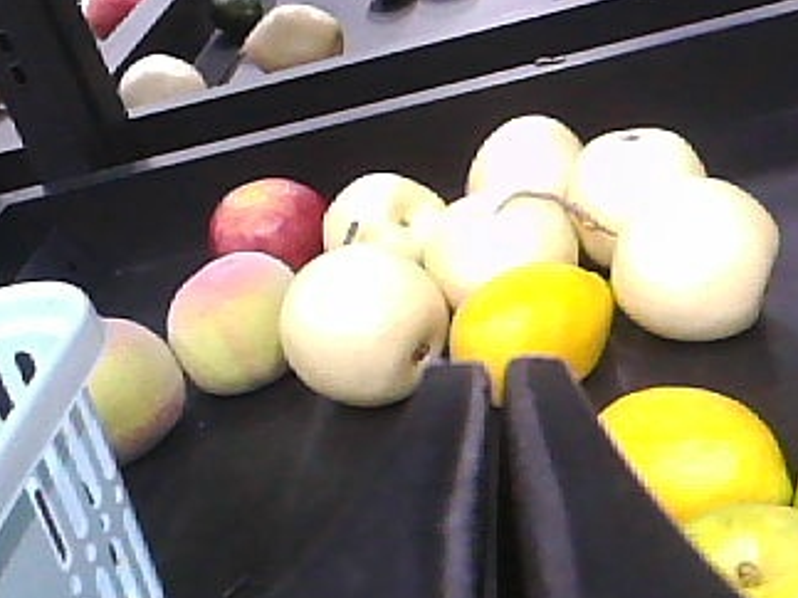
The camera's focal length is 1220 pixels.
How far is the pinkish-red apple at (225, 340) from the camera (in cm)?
68.4
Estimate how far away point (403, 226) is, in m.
0.704
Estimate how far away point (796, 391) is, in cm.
55.5
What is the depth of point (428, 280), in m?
0.634
